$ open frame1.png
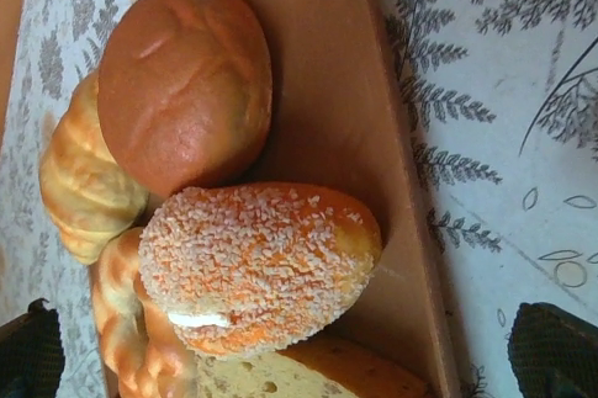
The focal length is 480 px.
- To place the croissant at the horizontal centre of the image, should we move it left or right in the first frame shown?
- Right.
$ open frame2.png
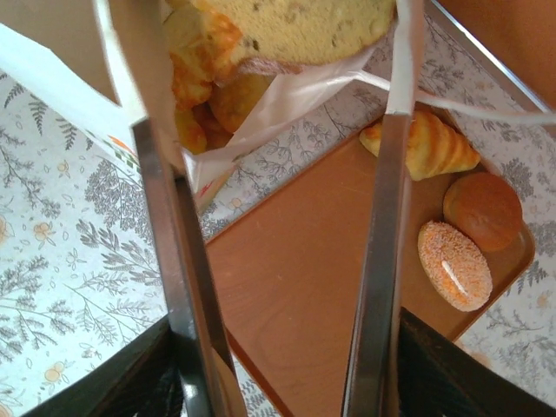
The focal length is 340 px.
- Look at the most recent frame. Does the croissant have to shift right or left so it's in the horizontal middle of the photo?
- Left.
